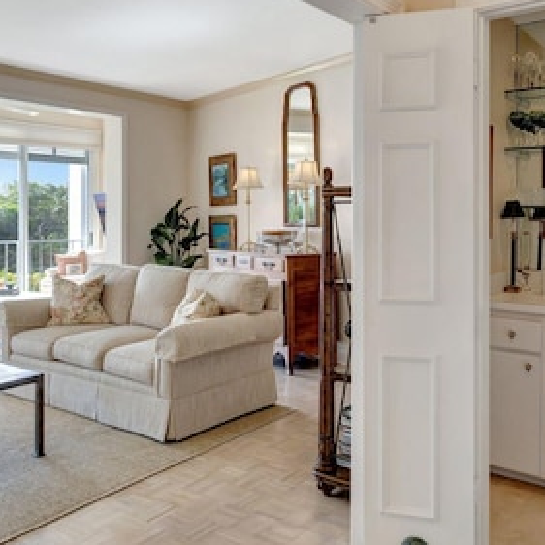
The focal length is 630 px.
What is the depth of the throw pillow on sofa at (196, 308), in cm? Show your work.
Opposite edges: (170, 322), (223, 311)
Actual size ≈ 34.1 cm
Apparent size = √((223 − 170)² + (322 − 311)²) = 54 px
Distance = focal length × actual size ÷ apparent size = 630 × 34.1 ÷ 54 = 397.8 cm
